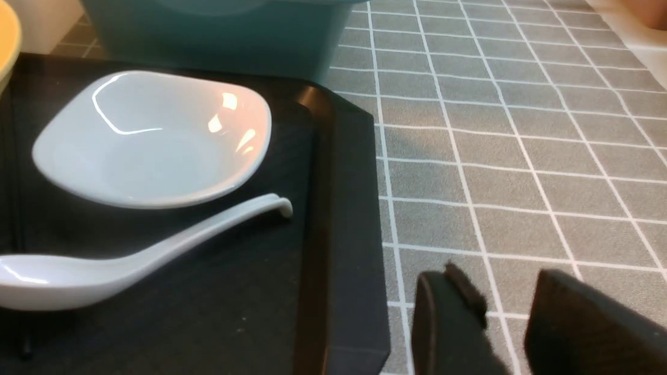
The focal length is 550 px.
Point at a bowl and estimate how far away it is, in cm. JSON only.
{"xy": [154, 143], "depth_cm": 35.3}
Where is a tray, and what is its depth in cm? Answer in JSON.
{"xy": [264, 304], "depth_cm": 26.7}
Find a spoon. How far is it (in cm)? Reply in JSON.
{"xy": [22, 282], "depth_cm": 23.3}
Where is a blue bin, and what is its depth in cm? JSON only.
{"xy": [213, 4], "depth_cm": 36.6}
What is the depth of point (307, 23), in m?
0.371
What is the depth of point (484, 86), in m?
0.451
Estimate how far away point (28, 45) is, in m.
0.435
